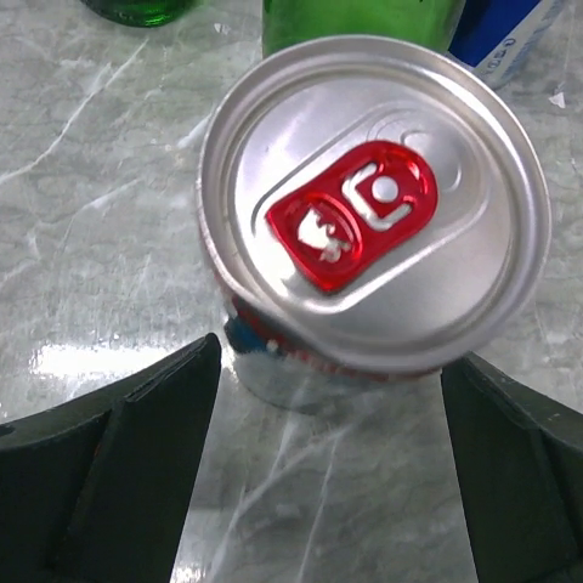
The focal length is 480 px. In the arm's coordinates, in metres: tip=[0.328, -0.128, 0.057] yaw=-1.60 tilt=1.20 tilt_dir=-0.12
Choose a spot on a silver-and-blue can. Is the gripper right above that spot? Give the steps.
Silver-and-blue can: at (497, 33)
Going straight down, the gripper lands at: (329, 351)
Offset right in the image ≈ 0.071 m
Offset up in the image ≈ 0.144 m
Image right, in the arm's axes = (cos(yaw), sin(yaw)) = (cos(-1.60), sin(-1.60)) = (-0.029, -1.000)
Image up, in the arm's axes = (-sin(yaw), cos(yaw)) = (1.000, -0.029)
Move = offset right * image right + offset up * image up = 0.071 * (-0.029, -1.000) + 0.144 * (1.000, -0.029) = (0.142, -0.075) m
New position = tip + move = (0.328, -0.128) + (0.142, -0.075) = (0.470, -0.203) m
Distance to move = sqrt(0.142^2 + (-0.075)^2) = 0.161 m
Lined up (within 0.02 m)? 0.161 >= 0.02, so no
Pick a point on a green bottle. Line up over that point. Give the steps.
Green bottle: at (426, 23)
Going straight down, the gripper lands at: (329, 351)
Offset right in the image ≈ 0.020 m
Offset up in the image ≈ 0.095 m
Image right, in the arm's axes = (cos(yaw), sin(yaw)) = (cos(-1.60), sin(-1.60)) = (-0.029, -1.000)
Image up, in the arm's axes = (-sin(yaw), cos(yaw)) = (1.000, -0.029)
Move = offset right * image right + offset up * image up = 0.020 * (-0.029, -1.000) + 0.095 * (1.000, -0.029) = (0.094, -0.023) m
New position = tip + move = (0.328, -0.128) + (0.094, -0.023) = (0.422, -0.151) m
Distance to move = sqrt(0.094^2 + (-0.023)^2) = 0.097 m
Already lined up (within 0.02 m)? 0.097 >= 0.02, so no
